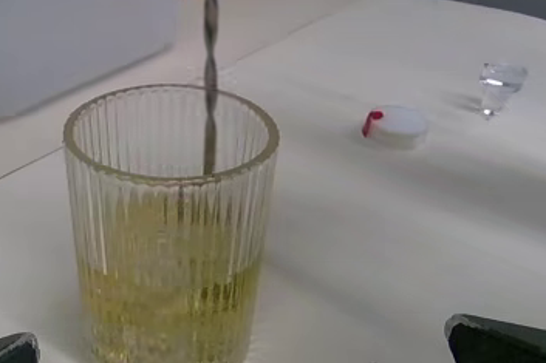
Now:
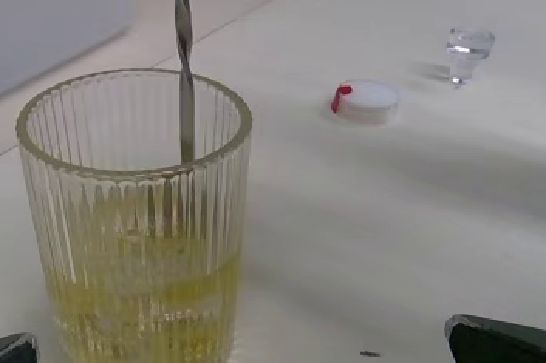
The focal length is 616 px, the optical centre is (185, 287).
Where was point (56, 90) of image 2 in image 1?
[101, 100]
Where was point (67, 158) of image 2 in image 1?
[107, 162]
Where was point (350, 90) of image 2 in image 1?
[381, 115]
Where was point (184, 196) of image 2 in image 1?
[211, 204]
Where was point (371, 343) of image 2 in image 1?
[381, 356]
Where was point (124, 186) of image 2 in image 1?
[157, 190]
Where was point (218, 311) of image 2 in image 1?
[237, 314]
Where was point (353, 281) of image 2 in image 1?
[369, 297]
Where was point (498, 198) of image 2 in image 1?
[518, 228]
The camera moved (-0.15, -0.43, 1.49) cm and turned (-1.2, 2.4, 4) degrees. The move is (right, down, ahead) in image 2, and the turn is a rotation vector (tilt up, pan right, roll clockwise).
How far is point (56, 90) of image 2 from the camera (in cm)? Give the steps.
Match in image 1: (101, 100)
Lens distortion: small
Corrected for the turn = (101, 100) rotated by (1.2, -2.4, -4) degrees = (60, 92)
Parallax in x = 60 - 56 = 4 px, too small to triangulate
Depth by eye ≈ 19.6 cm
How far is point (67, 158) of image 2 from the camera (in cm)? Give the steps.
Match in image 1: (107, 162)
Lens distortion: small
Corrected for the turn = (107, 162) rotated by (1.2, -2.4, -4) degrees = (71, 154)
Parallax in x = 71 - 67 = 4 px, too small to triangulate
Depth by eye ≈ 20.4 cm
